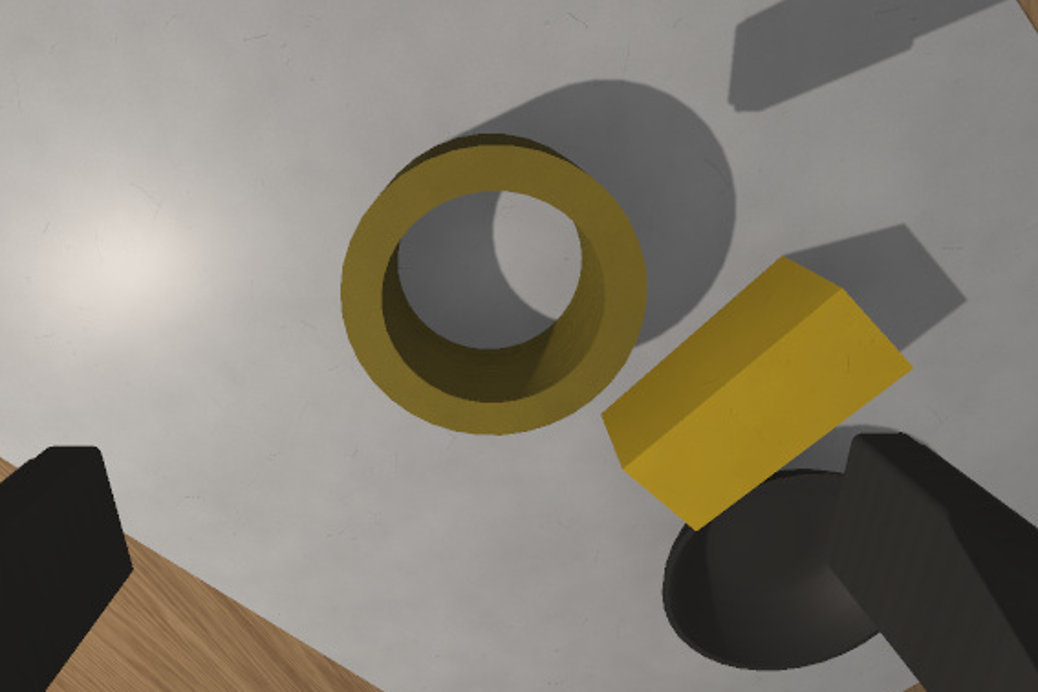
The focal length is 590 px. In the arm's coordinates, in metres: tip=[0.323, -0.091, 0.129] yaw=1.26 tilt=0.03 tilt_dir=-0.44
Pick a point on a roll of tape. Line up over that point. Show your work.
Roll of tape: at (519, 370)
Spot straight below the gripper: (473, 242)
Offset right in the picture ≈ 0.017 m
Offset up in the picture ≈ -0.046 m
Picture right, in the arm's axes = (cos(yaw), sin(yaw)) = (cos(1.26), sin(1.26)) = (0.306, 0.952)
Picture up, in the arm's axes = (-sin(yaw), cos(yaw)) = (-0.952, 0.306)
Move = offset right · picture right + offset up · picture up = 0.017 · (0.306, 0.952) + (-0.046) · (-0.952, 0.306) = (0.049, 0.002) m
Target = tip + move = (0.323, -0.091) + (0.049, 0.002) = (0.372, -0.089) m
Distance to move = √(0.049² + 0.002²) = 0.049 m
Lined up to begin with (within 0.02 m)? 0.049 ≥ 0.02, so no
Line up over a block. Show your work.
Block: at (749, 390)
Spot straight below the gripper: (473, 242)
Offset right in the picture ≈ 0.101 m
Offset up in the picture ≈ -0.047 m
Picture right, in the arm's axes = (cos(yaw), sin(yaw)) = (cos(1.26), sin(1.26)) = (0.306, 0.952)
Picture up, in the arm's axes = (-sin(yaw), cos(yaw)) = (-0.952, 0.306)
Move = offset right · picture right + offset up · picture up = 0.101 · (0.306, 0.952) + (-0.047) · (-0.952, 0.306) = (0.076, 0.082) m
Target = tip + move = (0.323, -0.091) + (0.076, 0.082) = (0.399, -0.009) m
Distance to move = √(0.076² + 0.082²) = 0.112 m
Lined up to begin with (within 0.02 m)? 0.112 ≥ 0.02, so no
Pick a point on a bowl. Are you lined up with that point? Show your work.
Bowl: at (766, 579)
Spot straight below the gripper: (473, 242)
Offset right in the picture ≈ 0.148 m
Offset up in the picture ≈ -0.178 m
Picture right, in the arm's axes = (cos(yaw), sin(yaw)) = (cos(1.26), sin(1.26)) = (0.306, 0.952)
Picture up, in the arm's axes = (-sin(yaw), cos(yaw)) = (-0.952, 0.306)
Move = offset right · picture right + offset up · picture up = 0.148 · (0.306, 0.952) + (-0.178) · (-0.952, 0.306) = (0.215, 0.086) m
Target = tip + move = (0.323, -0.091) + (0.215, 0.086) = (0.538, -0.005) m
Distance to move = √(0.215² + 0.086²) = 0.232 m
Lined up (within 0.02 m)? 0.232 ≥ 0.02, so no
